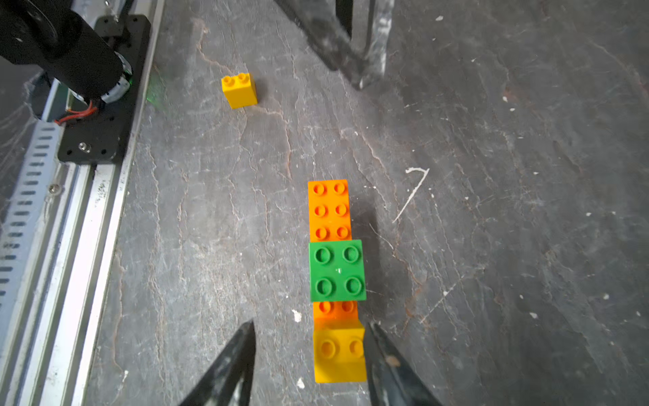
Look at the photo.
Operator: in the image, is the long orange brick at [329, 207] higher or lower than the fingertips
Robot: The long orange brick at [329, 207] is higher in the image.
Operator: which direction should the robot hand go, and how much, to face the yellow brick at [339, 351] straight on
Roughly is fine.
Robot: Move the gripper 1 cm to the right and 4 cm down.
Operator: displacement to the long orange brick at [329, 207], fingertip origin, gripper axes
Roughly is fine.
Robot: Approximately 1 cm to the right, 1 cm up and 10 cm forward.
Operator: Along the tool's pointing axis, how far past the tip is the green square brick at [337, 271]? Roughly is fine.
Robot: About 4 cm.
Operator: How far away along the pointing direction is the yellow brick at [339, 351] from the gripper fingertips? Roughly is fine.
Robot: Roughly 2 cm ahead of the tips.
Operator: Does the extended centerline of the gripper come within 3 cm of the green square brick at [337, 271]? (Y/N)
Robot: Y.
